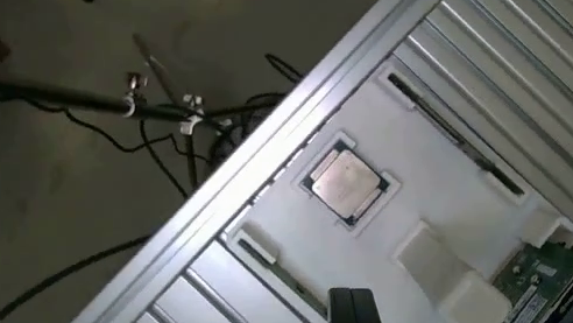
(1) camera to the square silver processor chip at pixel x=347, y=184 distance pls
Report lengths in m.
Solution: ~0.348 m
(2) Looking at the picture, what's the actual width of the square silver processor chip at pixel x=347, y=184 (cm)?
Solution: ~5.2 cm
